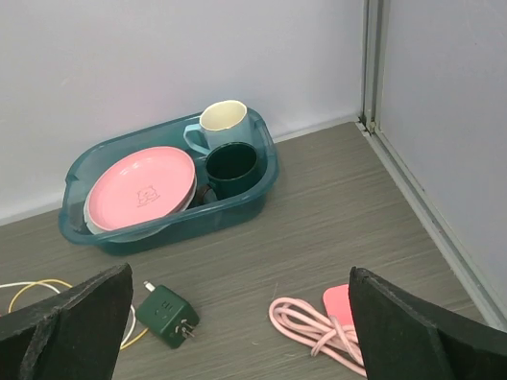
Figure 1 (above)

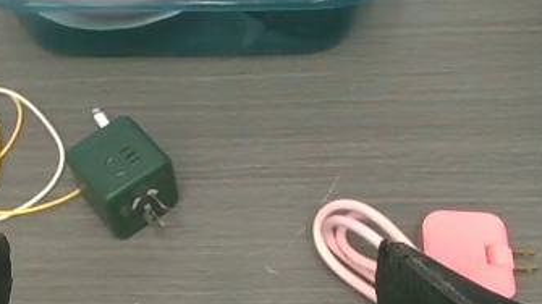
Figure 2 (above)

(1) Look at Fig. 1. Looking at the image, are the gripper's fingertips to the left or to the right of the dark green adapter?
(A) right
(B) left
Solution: (A) right
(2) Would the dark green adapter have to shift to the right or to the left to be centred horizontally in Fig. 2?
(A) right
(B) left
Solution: (A) right
